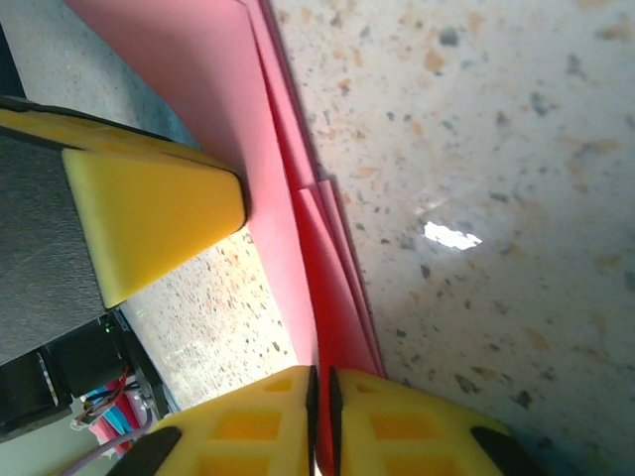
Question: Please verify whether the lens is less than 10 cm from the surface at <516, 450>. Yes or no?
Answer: Yes

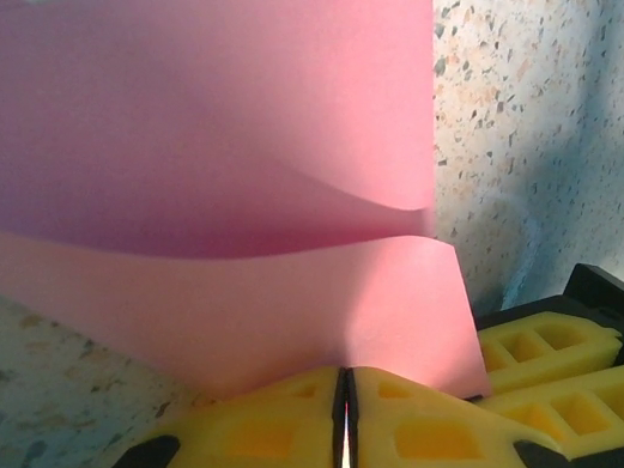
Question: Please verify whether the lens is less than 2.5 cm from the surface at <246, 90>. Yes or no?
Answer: No

